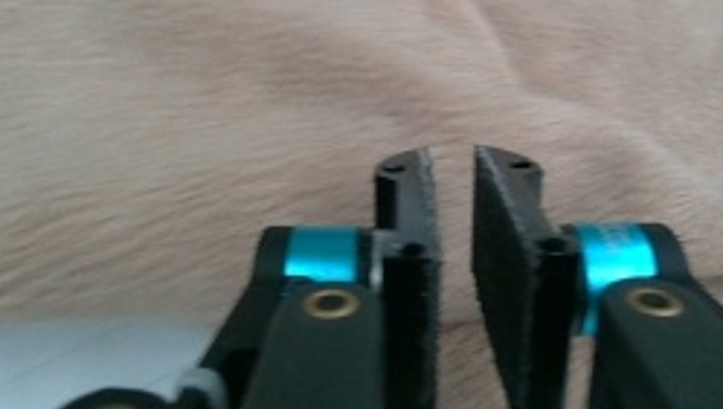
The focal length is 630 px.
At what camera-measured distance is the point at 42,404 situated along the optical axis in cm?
17.2

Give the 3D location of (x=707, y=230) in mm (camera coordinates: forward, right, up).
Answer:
(163, 91, -7)

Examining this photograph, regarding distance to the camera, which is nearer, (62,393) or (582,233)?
(582,233)

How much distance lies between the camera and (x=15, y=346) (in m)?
0.180

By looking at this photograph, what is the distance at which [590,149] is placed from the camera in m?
0.175

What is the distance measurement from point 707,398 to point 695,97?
6.99 inches

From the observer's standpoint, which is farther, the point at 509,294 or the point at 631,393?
the point at 509,294

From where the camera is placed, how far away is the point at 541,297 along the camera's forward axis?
0.078m

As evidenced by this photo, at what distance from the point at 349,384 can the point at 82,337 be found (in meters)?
0.144

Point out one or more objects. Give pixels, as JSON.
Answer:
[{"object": "towel", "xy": [132, 50]}]

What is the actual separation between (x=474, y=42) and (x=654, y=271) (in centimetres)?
14.3

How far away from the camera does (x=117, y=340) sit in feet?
0.587

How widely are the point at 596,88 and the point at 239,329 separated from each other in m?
0.171

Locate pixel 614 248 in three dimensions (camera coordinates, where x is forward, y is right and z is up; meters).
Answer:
(0.081, 0.033, -0.006)

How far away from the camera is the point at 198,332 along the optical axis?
0.178 m

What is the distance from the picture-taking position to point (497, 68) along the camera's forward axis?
20.2 cm

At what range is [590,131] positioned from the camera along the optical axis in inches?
7.04

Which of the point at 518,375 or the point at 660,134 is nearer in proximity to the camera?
the point at 518,375
